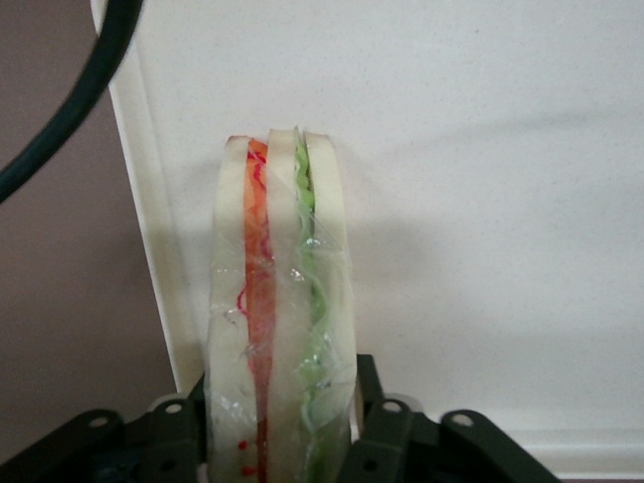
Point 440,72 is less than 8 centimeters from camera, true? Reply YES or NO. NO.
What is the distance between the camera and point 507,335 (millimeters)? About 183 millimeters.
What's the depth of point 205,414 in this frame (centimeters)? 12.0 centimeters.
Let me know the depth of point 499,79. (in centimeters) Around 15.8 centimeters.
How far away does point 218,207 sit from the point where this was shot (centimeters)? 13.5 centimeters.
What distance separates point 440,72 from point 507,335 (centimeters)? About 12.2 centimeters, straight-line.
